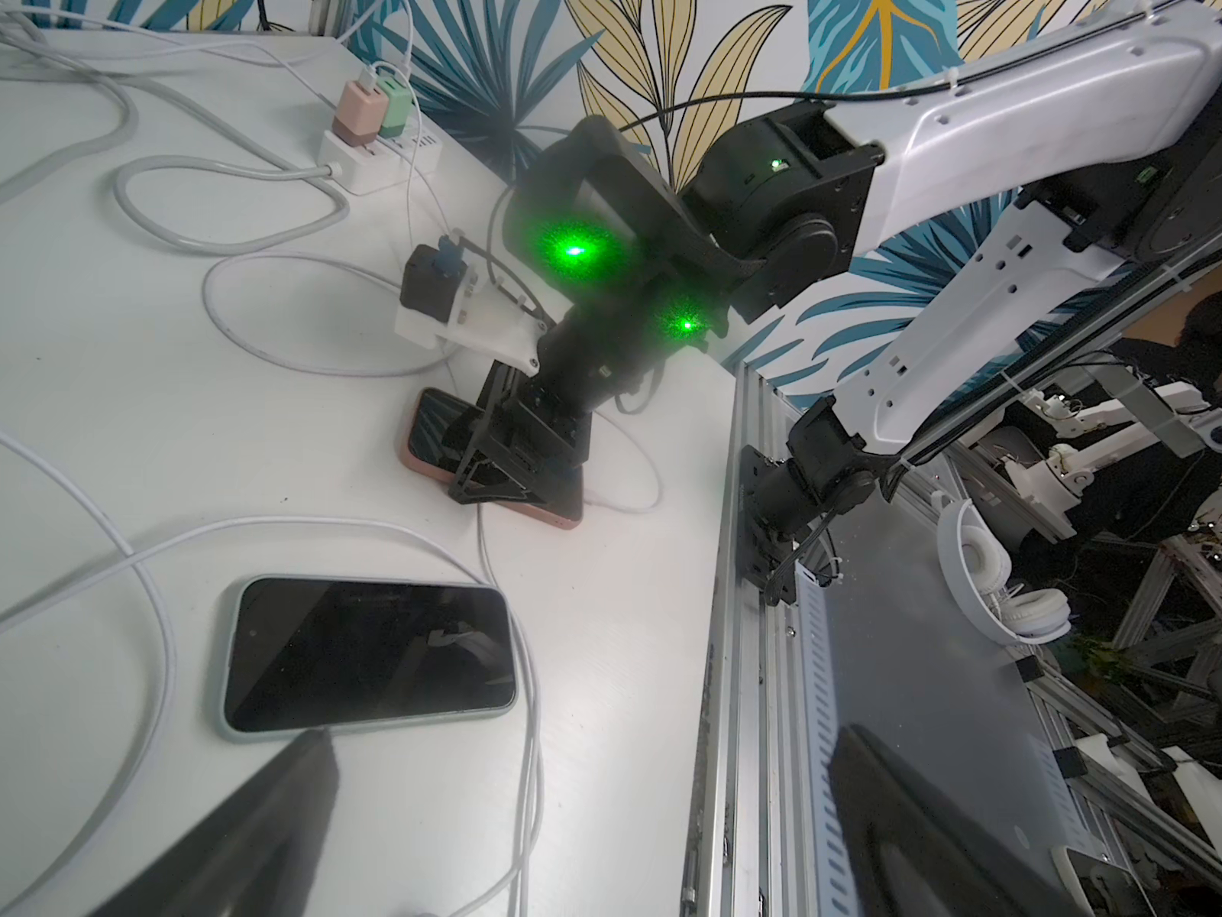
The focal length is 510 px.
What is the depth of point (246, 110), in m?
0.493
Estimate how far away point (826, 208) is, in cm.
23.8
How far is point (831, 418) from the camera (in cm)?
48.7
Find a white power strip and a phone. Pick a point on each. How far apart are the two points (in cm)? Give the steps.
White power strip: pixel (371, 166), depth: about 51.4 cm
Phone: pixel (346, 654), depth: about 27.1 cm
Offset across the image: about 37.8 cm
Depth offset = 51.4 - 27.1 = 24.3 cm
Distance = sqrt(offset across the image^2 + depth offset^2) = sqrt(37.8^2 + 24.3^2) = 44.9 cm
